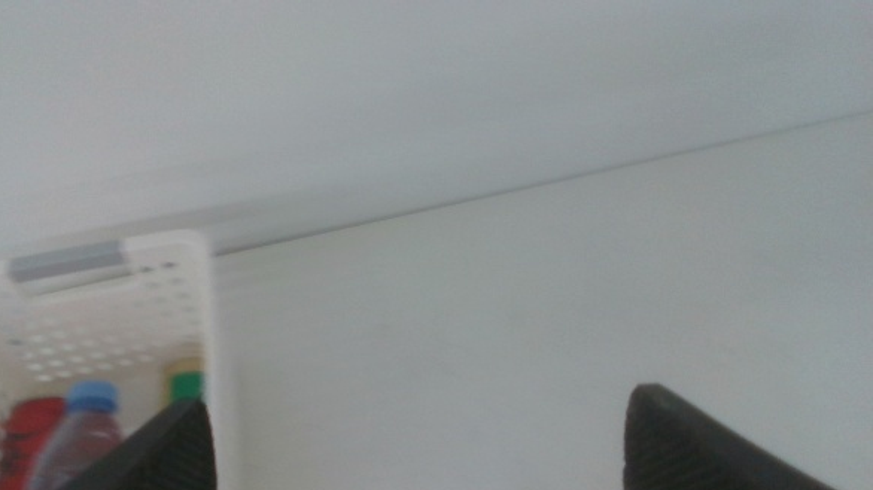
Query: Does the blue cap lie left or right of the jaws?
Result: Left
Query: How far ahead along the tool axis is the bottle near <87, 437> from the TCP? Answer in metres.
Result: 0.27 metres
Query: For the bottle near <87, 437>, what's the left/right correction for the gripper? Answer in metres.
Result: Left by 0.20 metres
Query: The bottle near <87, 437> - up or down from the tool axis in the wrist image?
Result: Down
